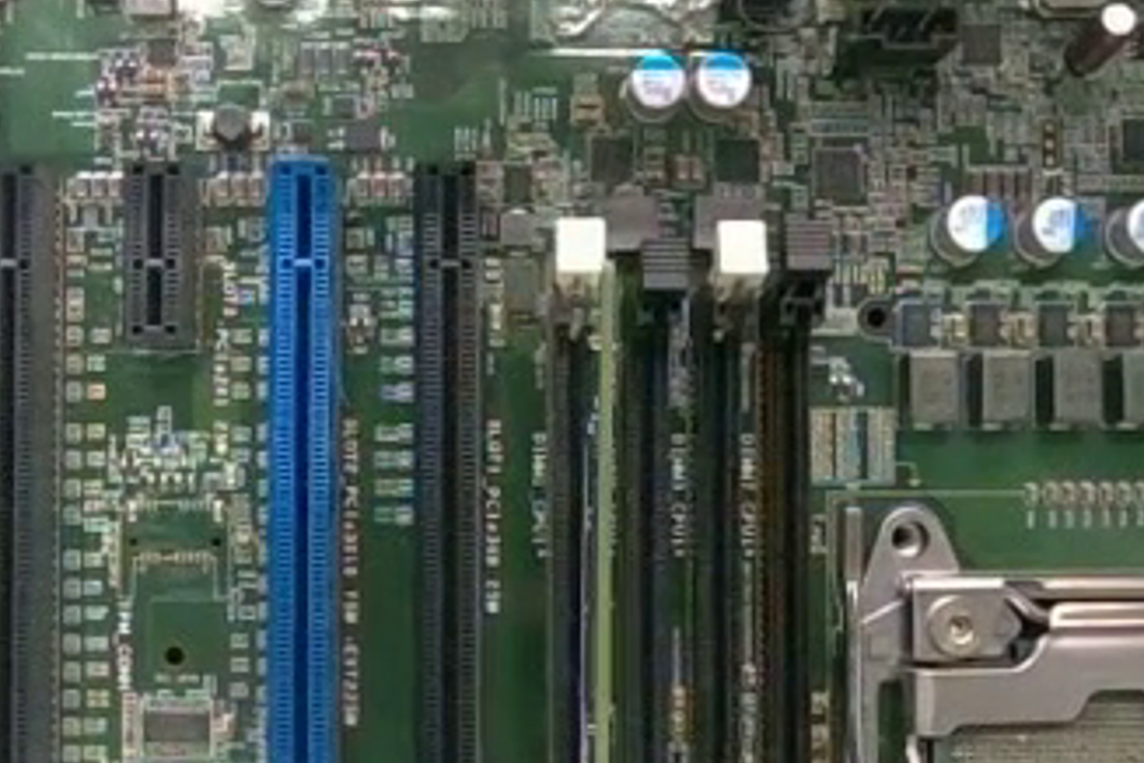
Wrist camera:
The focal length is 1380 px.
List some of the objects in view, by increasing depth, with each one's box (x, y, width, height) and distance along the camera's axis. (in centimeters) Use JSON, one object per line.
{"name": "cylindrical capacitor", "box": [1064, 0, 77, 77], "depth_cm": 19.5}
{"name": "cylindrical capacitor", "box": [931, 192, 73, 74], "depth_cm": 19.9}

